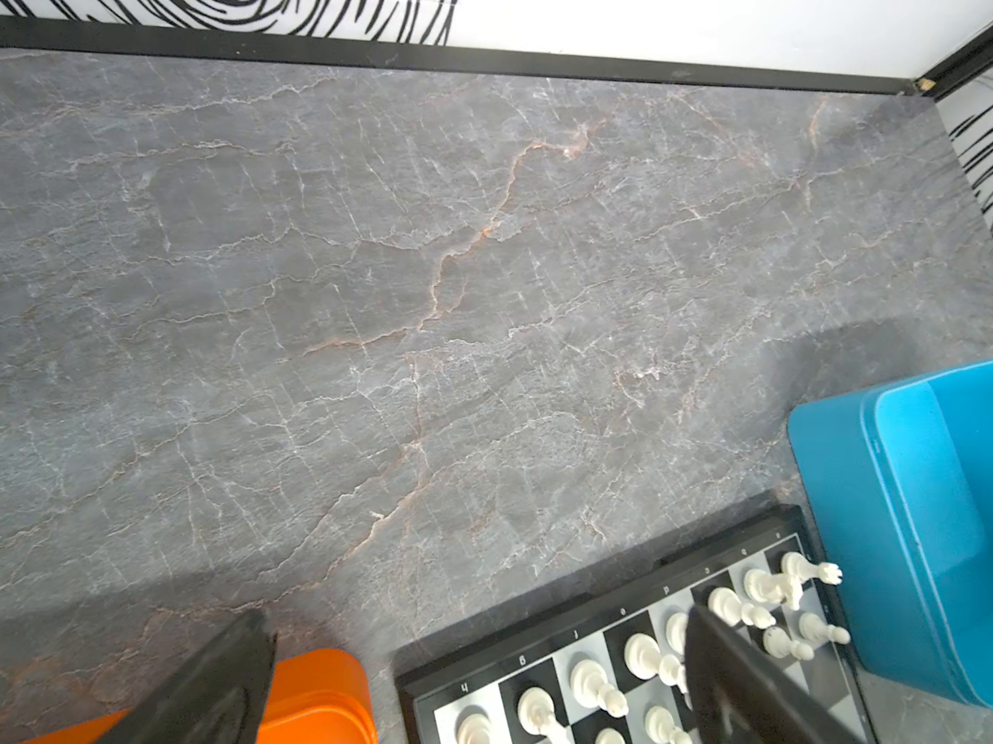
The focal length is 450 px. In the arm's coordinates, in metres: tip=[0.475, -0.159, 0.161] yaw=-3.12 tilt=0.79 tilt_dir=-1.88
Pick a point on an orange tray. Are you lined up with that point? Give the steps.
Orange tray: at (318, 714)
Spot straight below the gripper: (388, 559)
Gap right in the image ≈ -0.030 m
Gap up in the image ≈ -0.042 m
Image right, in the arm's axes = (cos(yaw), sin(yaw)) = (cos(-3.12), sin(-3.12)) = (-1.000, -0.022)
Image up, in the arm's axes = (-sin(yaw), cos(yaw)) = (0.022, -1.000)
Move = gap right · image right + gap up · image up = -0.030 · (-1.000, -0.022) + (-0.042) · (0.022, -1.000) = (0.029, 0.043) m
New position = tip + move = (0.475, -0.159) + (0.029, 0.043) = (0.504, -0.116) m
Length of the move = √(0.029² + 0.043²) = 0.052 m
Lined up (within 0.02 m)? 0.052 ≥ 0.02, so no
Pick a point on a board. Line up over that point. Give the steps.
Board: at (473, 681)
Spot straight below the gripper: (388, 559)
Gap right in the image ≈ 0.041 m
Gap up in the image ≈ -0.052 m
Image right, in the arm's axes = (cos(yaw), sin(yaw)) = (cos(-3.12), sin(-3.12)) = (-1.000, -0.022)
Image up, in the arm's axes = (-sin(yaw), cos(yaw)) = (0.022, -1.000)
Move = gap right · image right + gap up · image up = 0.041 · (-1.000, -0.022) + (-0.052) · (0.022, -1.000) = (-0.042, 0.051) m
New position = tip + move = (0.475, -0.159) + (-0.042, 0.051) = (0.433, -0.108) m
Length of the move = √((-0.042)² + 0.051²) = 0.066 m
Already lined up (within 0.02 m)? 0.066 ≥ 0.02, so no
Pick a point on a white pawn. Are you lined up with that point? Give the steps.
White pawn: at (817, 631)
Spot straight below the gripper: (388, 559)
Gap right in the image ≈ 0.258 m
Gap up in the image ≈ -0.047 m
Image right, in the arm's axes = (cos(yaw), sin(yaw)) = (cos(-3.12), sin(-3.12)) = (-1.000, -0.022)
Image up, in the arm's axes = (-sin(yaw), cos(yaw)) = (0.022, -1.000)
Move = gap right · image right + gap up · image up = 0.258 · (-1.000, -0.022) + (-0.047) · (0.022, -1.000) = (-0.259, 0.041) m
New position = tip + move = (0.475, -0.159) + (-0.259, 0.041) = (0.216, -0.118) m
Length of the move = √((-0.259)² + 0.041²) = 0.262 m
Lined up (within 0.02 m)? 0.262 ≥ 0.02, so no
